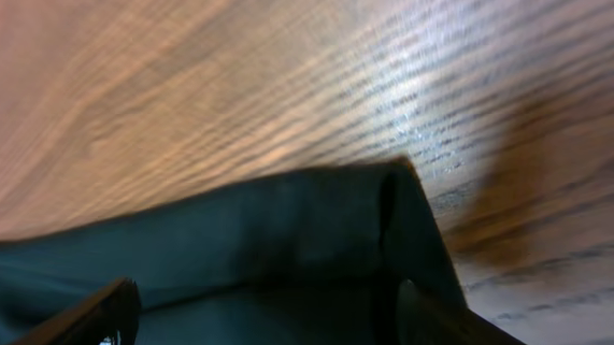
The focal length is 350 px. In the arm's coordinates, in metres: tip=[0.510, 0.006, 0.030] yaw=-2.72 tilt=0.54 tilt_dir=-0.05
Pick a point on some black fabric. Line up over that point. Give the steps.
Black fabric: at (256, 260)
Going straight down, the gripper lands at: (314, 248)
Offset right in the image ≈ -0.025 m
Offset up in the image ≈ -0.011 m
Image right, in the arm's axes = (cos(yaw), sin(yaw)) = (cos(-2.72), sin(-2.72)) = (-0.912, -0.409)
Image up, in the arm's axes = (-sin(yaw), cos(yaw)) = (0.409, -0.912)
Move = offset right × image right + offset up × image up = -0.025 × (-0.912, -0.409) + (-0.011) × (0.409, -0.912) = (0.018, 0.020) m
Target = tip + move = (0.510, 0.006) + (0.018, 0.020) = (0.528, 0.026) m
Distance to move = √(0.018² + 0.020²) = 0.027 m
Already lined up (within 0.02 m)? 0.027 ≥ 0.02, so no
